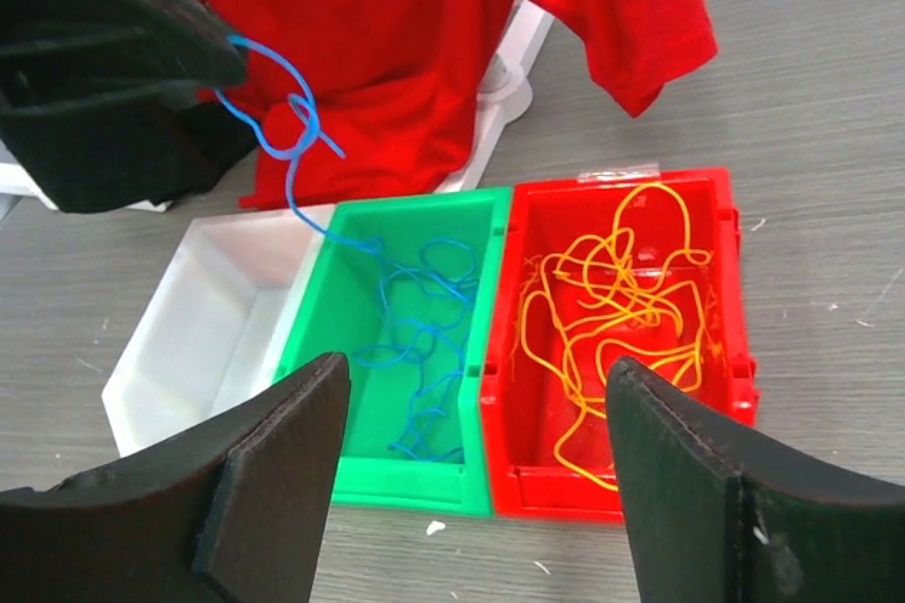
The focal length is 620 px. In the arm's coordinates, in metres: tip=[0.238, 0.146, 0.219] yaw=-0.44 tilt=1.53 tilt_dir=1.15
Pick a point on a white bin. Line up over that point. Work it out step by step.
White bin: at (204, 350)
Going straight down, the gripper lands at: (608, 571)
Gap right in the picture ~ -0.262 m
Gap up in the picture ~ 0.157 m
Picture right, in the arm's axes = (cos(yaw), sin(yaw)) = (cos(-0.44), sin(-0.44)) = (0.905, -0.426)
Picture up, in the arm's axes = (-sin(yaw), cos(yaw)) = (0.426, 0.905)
Move = gap right * picture right + gap up * picture up = -0.262 * (0.905, -0.426) + 0.157 * (0.426, 0.905) = (-0.170, 0.254) m
Goal = tip + move = (0.238, 0.146) + (-0.170, 0.254) = (0.068, 0.400) m
Length of the move = sqrt((-0.170)**2 + 0.254**2) = 0.306 m
Already lined up (within 0.02 m)? 0.306 >= 0.02, so no
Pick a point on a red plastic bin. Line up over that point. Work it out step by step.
Red plastic bin: at (562, 211)
Going straight down, the gripper lands at: (608, 571)
Gap right in the picture ~ 0.005 m (as if seen from straight overhead; perspective puts the point's pixel left of the landing spot)
Gap up in the picture ~ 0.184 m
Picture right, in the arm's axes = (cos(yaw), sin(yaw)) = (cos(-0.44), sin(-0.44)) = (0.905, -0.426)
Picture up, in the arm's axes = (-sin(yaw), cos(yaw)) = (0.426, 0.905)
Move = gap right * picture right + gap up * picture up = 0.005 * (0.905, -0.426) + 0.184 * (0.426, 0.905) = (0.083, 0.164) m
Goal = tip + move = (0.238, 0.146) + (0.083, 0.164) = (0.321, 0.310) m
Length of the move = sqrt(0.083**2 + 0.164**2) = 0.184 m
Already lined up (within 0.02 m)? 0.184 >= 0.02, so no
